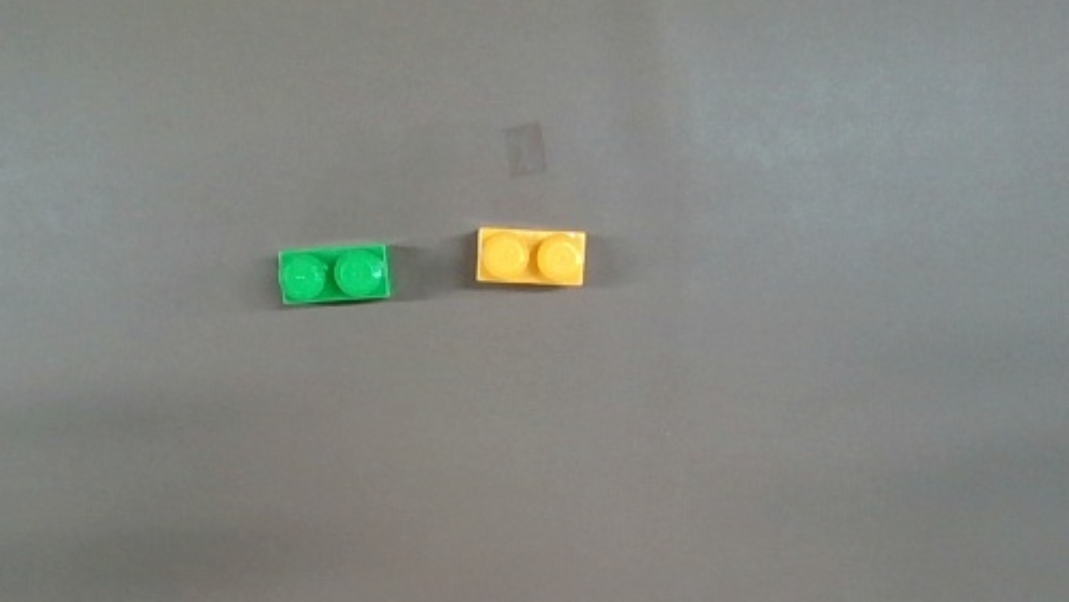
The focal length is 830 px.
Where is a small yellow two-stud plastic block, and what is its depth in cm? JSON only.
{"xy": [510, 256], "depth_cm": 47.4}
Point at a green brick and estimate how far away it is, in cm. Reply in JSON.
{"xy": [330, 273], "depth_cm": 47.4}
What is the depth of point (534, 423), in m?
0.537
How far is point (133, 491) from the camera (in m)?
0.542
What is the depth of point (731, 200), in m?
0.512
